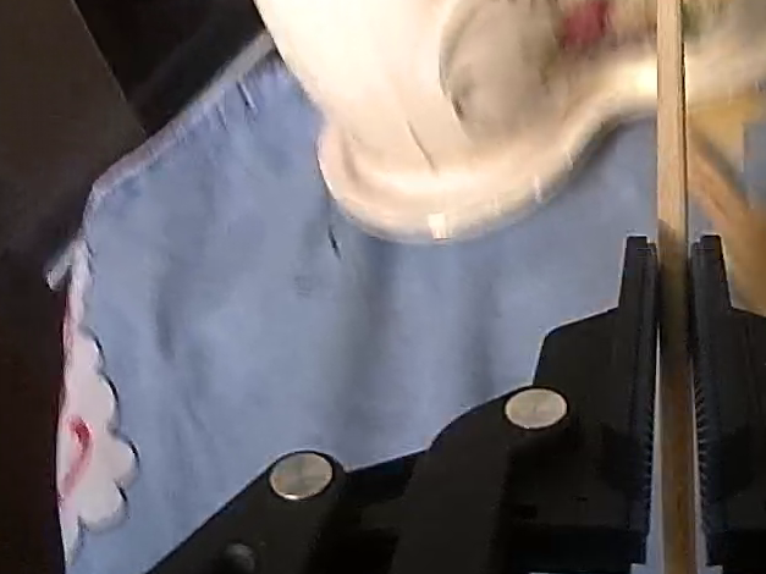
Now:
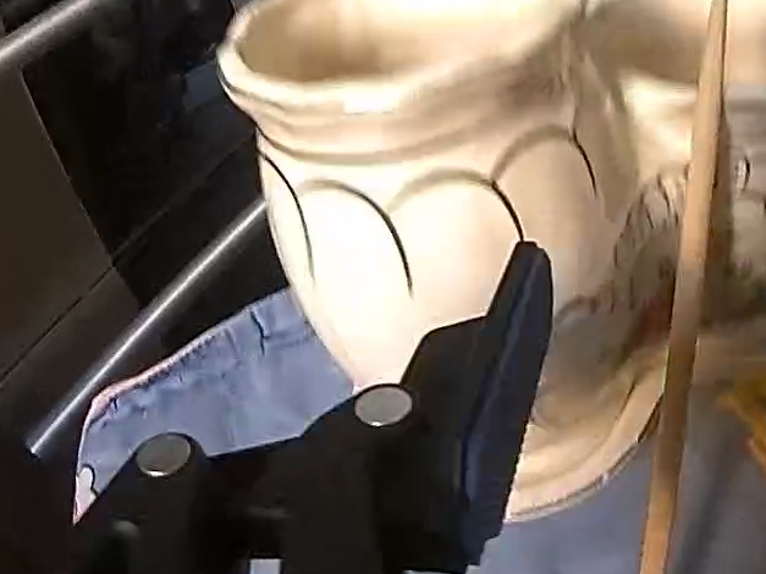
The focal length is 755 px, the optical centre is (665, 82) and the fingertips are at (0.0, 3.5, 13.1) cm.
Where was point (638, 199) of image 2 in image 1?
out of view
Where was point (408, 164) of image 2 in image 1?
out of view
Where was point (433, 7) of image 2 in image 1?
out of view
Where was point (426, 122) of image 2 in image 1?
out of view
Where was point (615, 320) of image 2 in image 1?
[535, 15]
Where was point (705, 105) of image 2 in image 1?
out of view
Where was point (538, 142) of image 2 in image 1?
out of view
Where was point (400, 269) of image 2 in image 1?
out of view
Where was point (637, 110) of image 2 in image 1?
out of view
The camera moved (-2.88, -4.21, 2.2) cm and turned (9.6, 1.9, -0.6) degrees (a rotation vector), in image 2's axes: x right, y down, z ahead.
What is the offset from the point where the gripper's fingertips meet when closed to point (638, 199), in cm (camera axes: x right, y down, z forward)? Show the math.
In image 1: out of view, so can't triangulate
Depth ≈ 17.7 cm
Right of the camera = (x − centre x) × depth ÷ focal length = (638 − 665) × 17.7 ÷ 755 = -0.6 cm
Down from the camera = (y − centre y) × depth ÷ focal length = (199 − 82) × 17.7 ÷ 755 = 2.7 cm
Offset = (right, down, depth) − fingertips = (-0.6, 2.7, 17.7) − (0.0, 3.5, 13.1) = (-0.6, -0.8, 4.6) cm
Between the fingers? no
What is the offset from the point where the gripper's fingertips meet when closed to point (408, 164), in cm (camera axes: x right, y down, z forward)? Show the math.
In image 1: out of view, so can't triangulate
Depth ≈ 13.4 cm
Right of the camera ≈ -4.8 cm
Down from the camera ≈ 1.5 cm
Offset = (right, down, depth) − fingertips = (-4.8, 1.5, 13.4) − (0.0, 3.5, 13.1) = (-4.8, -2.0, 0.3) cm
Between the fingers? maybe
